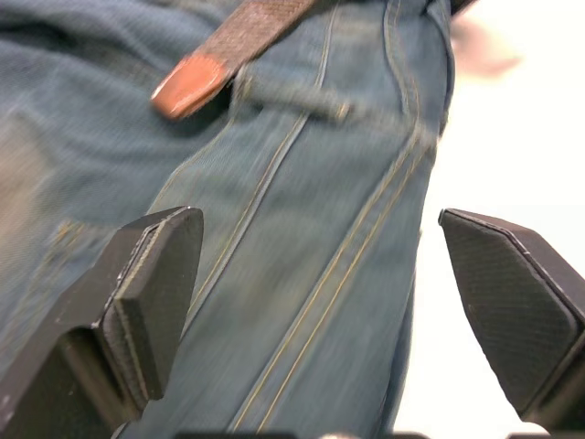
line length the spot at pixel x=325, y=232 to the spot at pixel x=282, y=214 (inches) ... 0.9
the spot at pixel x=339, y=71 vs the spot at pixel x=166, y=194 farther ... spot at pixel x=339, y=71
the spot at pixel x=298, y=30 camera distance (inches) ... 8.8
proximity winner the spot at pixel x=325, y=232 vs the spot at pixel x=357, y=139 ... spot at pixel x=325, y=232
